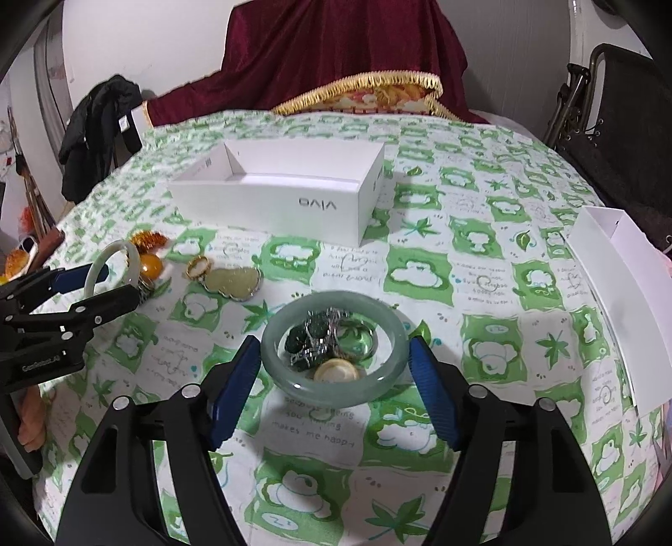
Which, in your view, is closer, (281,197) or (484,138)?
(281,197)

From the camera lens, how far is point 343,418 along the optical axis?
107 millimetres

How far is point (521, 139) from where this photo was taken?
0.352 m

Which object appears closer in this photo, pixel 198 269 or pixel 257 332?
pixel 257 332

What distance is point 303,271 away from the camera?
0.563 ft

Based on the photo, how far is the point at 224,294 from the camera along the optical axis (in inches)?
6.38

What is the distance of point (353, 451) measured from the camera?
95 mm

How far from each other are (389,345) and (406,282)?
46 mm

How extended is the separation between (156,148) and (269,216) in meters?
0.574

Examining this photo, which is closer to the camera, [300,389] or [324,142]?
[300,389]

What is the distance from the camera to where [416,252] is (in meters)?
0.175

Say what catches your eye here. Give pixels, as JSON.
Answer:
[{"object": "cream ring", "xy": [336, 371]}]

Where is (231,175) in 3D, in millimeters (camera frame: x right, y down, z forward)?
(-126, -122, 283)

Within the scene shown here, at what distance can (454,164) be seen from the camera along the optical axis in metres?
0.262

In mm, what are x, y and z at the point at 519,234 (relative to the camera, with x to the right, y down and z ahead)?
(161, -34, 180)

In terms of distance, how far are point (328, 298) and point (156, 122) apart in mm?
691

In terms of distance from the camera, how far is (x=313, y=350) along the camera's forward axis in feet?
0.409

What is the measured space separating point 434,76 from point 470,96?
38.7 centimetres
